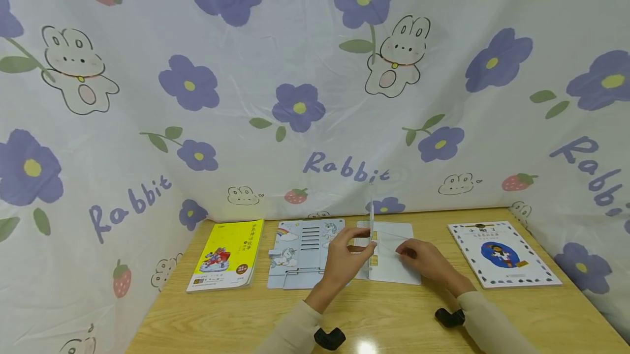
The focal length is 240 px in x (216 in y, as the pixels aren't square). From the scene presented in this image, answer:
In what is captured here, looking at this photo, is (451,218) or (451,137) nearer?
(451,137)

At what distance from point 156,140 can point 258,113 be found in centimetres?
27.9

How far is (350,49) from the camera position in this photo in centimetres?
43.9

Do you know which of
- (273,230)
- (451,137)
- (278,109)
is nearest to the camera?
(278,109)

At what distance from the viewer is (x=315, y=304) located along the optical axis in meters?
0.429

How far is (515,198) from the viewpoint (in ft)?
2.295

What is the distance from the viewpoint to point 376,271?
615 mm

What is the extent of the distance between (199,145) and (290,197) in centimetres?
28.8

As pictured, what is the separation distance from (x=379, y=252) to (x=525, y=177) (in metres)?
0.451

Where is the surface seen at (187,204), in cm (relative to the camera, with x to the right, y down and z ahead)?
(-41.2, 9.4, 73.2)

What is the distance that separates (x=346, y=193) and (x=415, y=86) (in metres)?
0.355

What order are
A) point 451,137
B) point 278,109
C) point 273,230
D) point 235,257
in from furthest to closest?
1. point 273,230
2. point 235,257
3. point 451,137
4. point 278,109

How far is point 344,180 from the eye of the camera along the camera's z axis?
67.2 cm

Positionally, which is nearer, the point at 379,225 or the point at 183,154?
the point at 183,154

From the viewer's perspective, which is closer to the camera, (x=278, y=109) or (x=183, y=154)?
(x=278, y=109)

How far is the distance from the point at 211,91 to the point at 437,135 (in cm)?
51.7

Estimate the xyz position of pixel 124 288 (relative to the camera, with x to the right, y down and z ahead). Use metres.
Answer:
(-0.431, 0.269, 0.523)

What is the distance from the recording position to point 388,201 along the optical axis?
73.3 cm

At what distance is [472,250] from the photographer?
0.628 meters

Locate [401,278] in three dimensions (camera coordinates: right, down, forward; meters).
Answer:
(0.192, 0.277, 0.593)

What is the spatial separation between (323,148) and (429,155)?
0.269 m

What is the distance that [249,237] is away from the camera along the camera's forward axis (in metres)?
0.734

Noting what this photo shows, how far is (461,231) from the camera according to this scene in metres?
0.681
